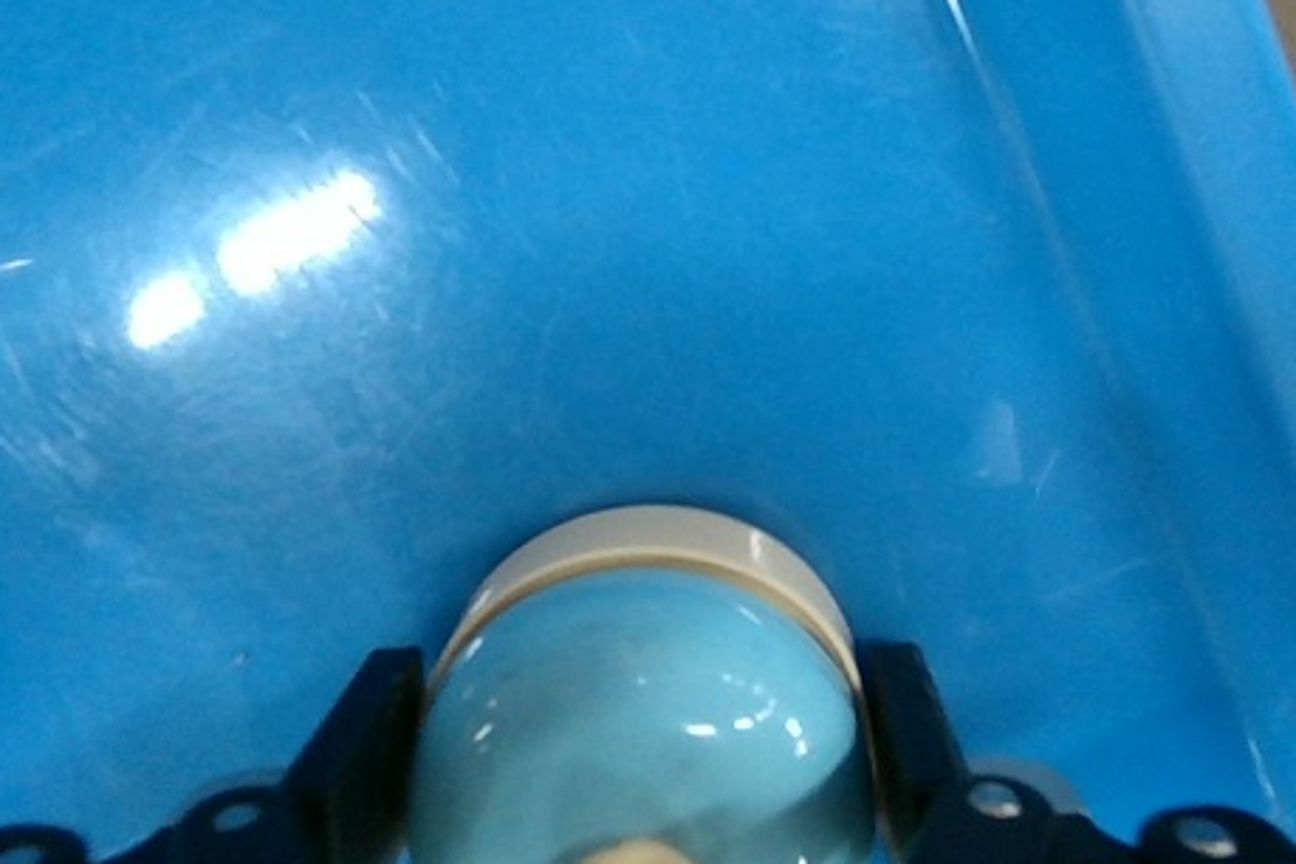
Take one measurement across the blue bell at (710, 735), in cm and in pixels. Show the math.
Physical size ~ 5.4 cm
Endpoints: (419, 735), (868, 735)
Size in pixels = 868 - 419 = 449 px
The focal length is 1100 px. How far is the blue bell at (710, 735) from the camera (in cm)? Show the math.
Distance from the camera = focal length * physical size / size in pixels = 1100 * 5.4 / 449 = 13.2 cm
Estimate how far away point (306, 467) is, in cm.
15.6
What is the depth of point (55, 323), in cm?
15.5
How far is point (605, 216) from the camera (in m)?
0.15
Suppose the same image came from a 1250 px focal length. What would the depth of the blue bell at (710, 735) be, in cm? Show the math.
Distance from the camera = focal length * physical size / size in pixels = 1250 * 5.4 / 449 = 15.0 cm
